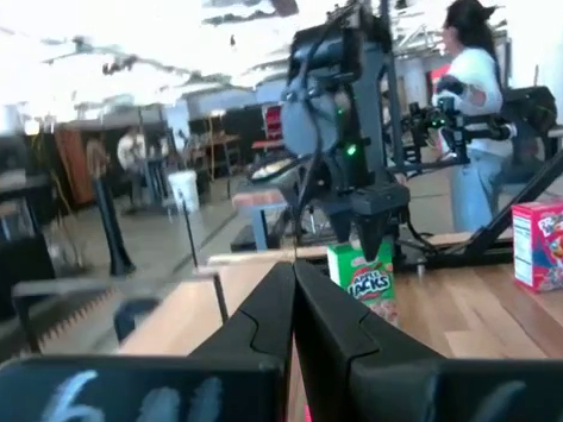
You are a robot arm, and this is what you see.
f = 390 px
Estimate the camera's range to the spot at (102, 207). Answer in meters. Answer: Close to 3.671 meters.
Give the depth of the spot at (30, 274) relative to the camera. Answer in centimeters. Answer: About 305.2 centimeters.
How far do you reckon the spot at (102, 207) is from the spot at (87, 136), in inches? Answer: Looks like 43.7 inches.
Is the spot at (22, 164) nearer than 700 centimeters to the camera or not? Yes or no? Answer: yes
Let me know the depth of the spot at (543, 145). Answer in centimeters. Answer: Looks like 292.2 centimeters.
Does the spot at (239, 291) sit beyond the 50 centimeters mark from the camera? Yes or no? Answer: yes
